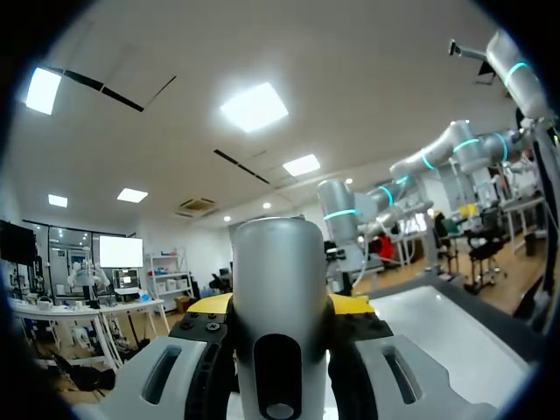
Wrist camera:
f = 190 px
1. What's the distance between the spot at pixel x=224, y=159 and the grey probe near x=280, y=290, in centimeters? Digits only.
297.6
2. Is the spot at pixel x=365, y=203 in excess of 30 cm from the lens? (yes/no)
yes
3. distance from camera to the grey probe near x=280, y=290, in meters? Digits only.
0.075
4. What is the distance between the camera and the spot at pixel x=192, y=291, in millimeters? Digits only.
4284
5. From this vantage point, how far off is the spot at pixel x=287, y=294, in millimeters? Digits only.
74
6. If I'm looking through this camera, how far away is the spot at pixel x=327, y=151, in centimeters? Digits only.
312.9
